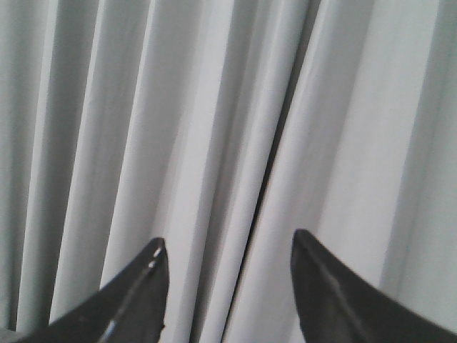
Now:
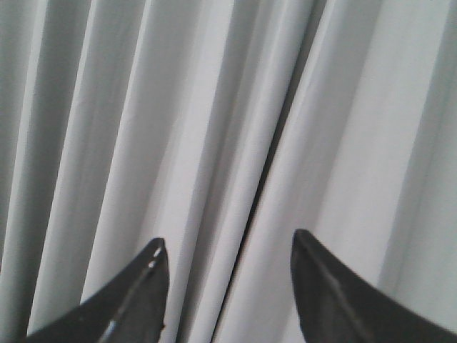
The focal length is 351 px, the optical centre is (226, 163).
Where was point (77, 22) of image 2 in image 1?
[87, 23]
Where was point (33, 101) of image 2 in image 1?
[47, 101]
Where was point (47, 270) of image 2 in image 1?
[64, 266]
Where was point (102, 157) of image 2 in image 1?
[114, 154]
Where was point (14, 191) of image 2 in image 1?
[31, 190]
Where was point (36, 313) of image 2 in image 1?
[55, 308]
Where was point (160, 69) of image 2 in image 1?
[168, 65]
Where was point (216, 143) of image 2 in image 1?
[225, 137]
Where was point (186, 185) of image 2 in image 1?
[197, 178]
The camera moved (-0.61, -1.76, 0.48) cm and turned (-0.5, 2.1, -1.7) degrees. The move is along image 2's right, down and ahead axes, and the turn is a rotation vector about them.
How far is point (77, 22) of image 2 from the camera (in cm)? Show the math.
In image 1: (87, 23)
Lens distortion: small
Corrected for the turn = (87, 23) rotated by (0.5, -2.1, 1.7) degrees = (76, 13)
Shift in y = 13 − 22 = -9 px, too small to triangulate
Depth ≈ 63.8 cm
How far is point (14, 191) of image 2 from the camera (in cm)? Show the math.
In image 1: (31, 190)
Lens distortion: small
Corrected for the turn = (31, 190) rotated by (0.5, -2.1, 1.7) degrees = (13, 181)
Shift in y = 181 − 191 = -10 px
Pixels from centre = 181 − 163 = 18 px
Depth = (focal length × move down − pixels from centre × move ahead) ÷ shift = (351 × (-1.76) − 18 × 0.48) ÷ (-10) = (-617.76 − 8.64) ÷ (-10) = -626.4 ÷ (-10) = 62.6 cm
